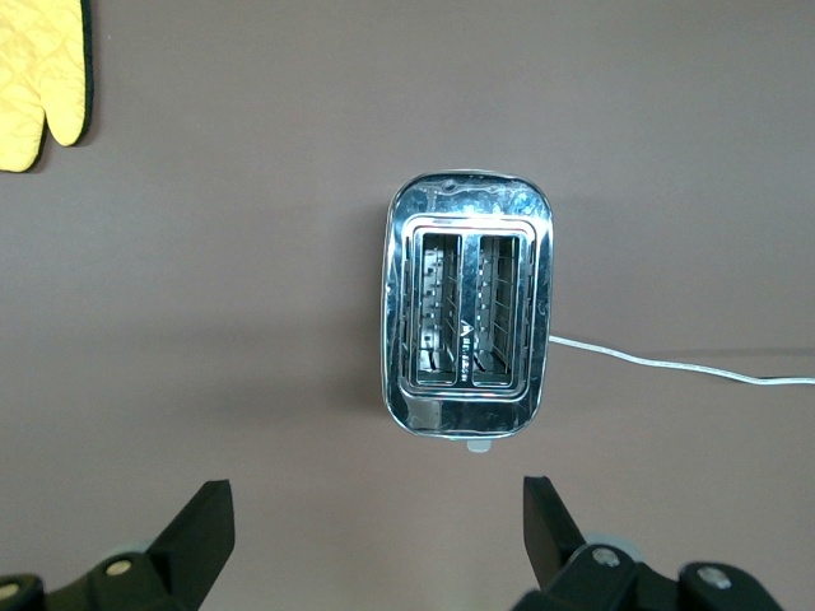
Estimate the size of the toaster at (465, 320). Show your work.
True span ≈ 25.0 cm
Edges: (462, 438), (471, 171)
Span in pixels = √((471 - 462)² + (438 - 171)²) = 267 px
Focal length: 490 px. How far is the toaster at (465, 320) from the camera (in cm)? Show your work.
Distance from the camera = focal length × true span / span in pixels = 490 × 25.0 / 267 = 45.9 cm
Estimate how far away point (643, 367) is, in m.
0.642
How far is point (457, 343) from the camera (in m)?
0.464
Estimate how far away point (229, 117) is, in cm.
60.3
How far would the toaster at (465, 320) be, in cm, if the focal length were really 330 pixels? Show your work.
Distance from the camera = focal length × true span / span in pixels = 330 × 25.0 / 267 = 30.9 cm
